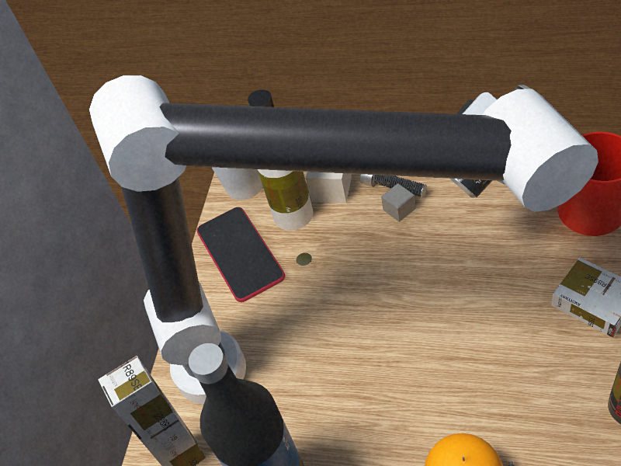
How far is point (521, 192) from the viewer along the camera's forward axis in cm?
60.4

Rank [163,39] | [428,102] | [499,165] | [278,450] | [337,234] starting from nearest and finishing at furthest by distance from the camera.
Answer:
[499,165], [278,450], [337,234], [428,102], [163,39]

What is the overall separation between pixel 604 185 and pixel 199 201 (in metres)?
1.671

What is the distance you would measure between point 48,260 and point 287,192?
1.317ft

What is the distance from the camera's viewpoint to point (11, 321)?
1.073 meters

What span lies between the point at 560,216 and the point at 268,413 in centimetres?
53.3

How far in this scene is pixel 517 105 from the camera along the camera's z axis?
0.620 meters

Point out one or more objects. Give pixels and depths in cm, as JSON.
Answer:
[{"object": "bottle", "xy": [240, 415], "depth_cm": 68.9}, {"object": "mug", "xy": [597, 196], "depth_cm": 95.0}]

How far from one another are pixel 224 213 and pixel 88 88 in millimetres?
1975

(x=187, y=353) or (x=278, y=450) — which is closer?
(x=278, y=450)

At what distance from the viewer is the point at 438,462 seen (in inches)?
31.01

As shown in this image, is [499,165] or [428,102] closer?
[499,165]

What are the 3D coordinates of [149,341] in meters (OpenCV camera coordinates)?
(-0.323, 0.217, 1.518)

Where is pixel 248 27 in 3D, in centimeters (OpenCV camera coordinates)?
(-24.5, -80.5, 297.0)

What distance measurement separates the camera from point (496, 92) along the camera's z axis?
2.523 meters

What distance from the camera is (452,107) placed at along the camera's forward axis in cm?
251.2

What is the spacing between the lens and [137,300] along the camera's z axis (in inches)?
57.42

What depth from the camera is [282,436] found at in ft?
2.460
